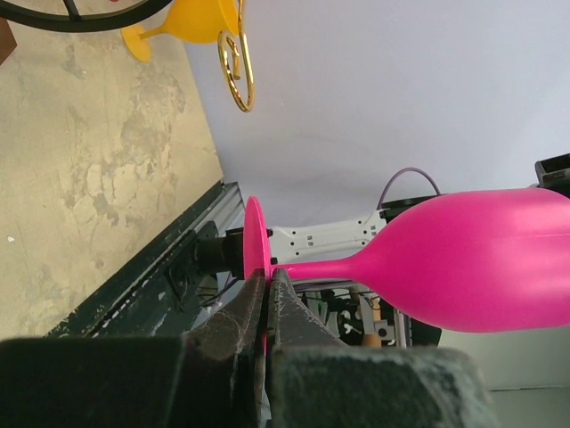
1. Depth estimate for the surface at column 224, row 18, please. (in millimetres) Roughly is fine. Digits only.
493
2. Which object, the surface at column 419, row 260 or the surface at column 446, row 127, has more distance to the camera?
surface at column 446, row 127
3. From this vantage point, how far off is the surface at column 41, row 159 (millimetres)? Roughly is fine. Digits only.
360
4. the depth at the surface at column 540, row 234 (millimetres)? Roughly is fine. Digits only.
161
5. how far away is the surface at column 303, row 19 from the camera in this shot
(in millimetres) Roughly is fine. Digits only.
702
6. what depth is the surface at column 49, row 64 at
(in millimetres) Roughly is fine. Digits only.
388
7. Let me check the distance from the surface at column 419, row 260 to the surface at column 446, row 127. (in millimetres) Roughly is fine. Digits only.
668
